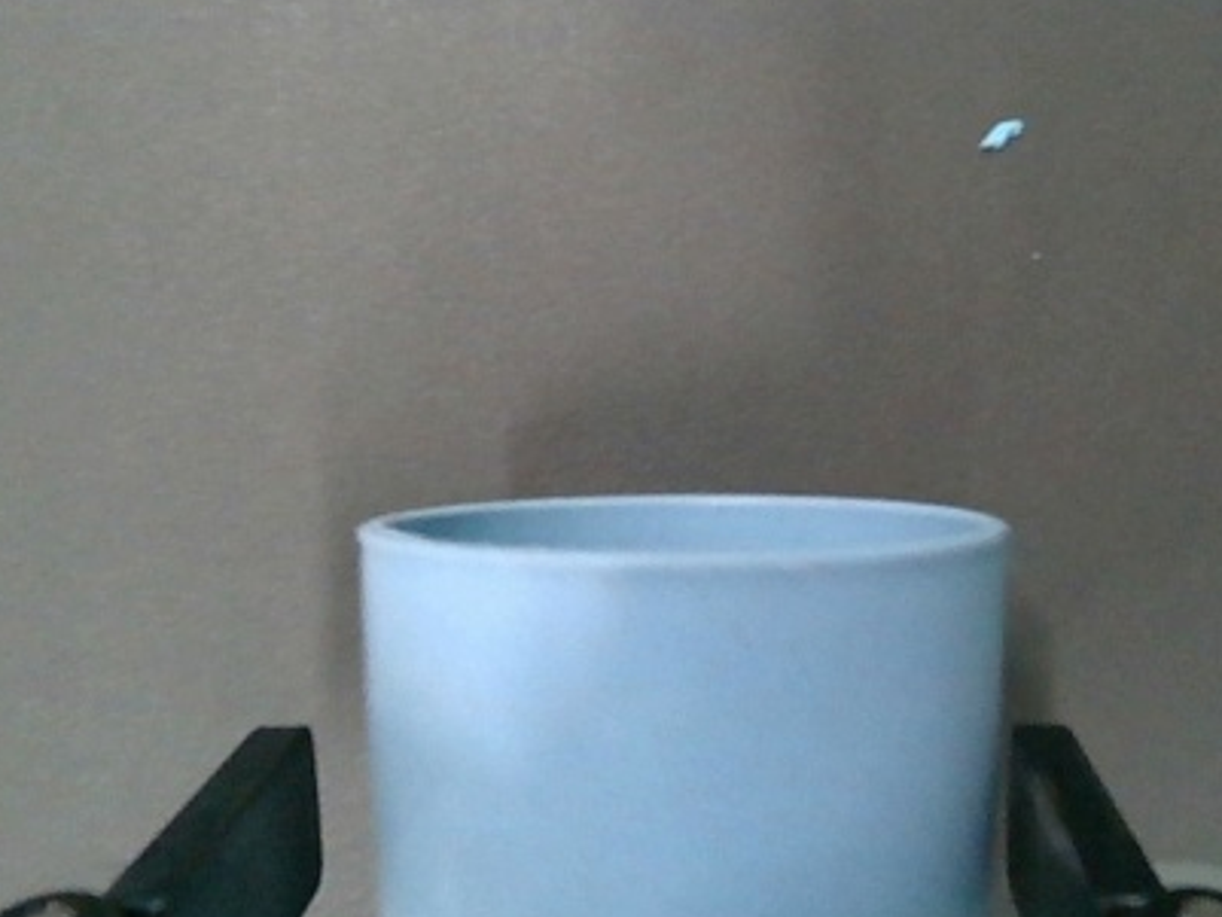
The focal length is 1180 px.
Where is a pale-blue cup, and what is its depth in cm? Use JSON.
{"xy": [687, 729], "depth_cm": 11.3}
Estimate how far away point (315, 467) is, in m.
0.186
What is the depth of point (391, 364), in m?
0.189
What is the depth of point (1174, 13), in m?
0.197
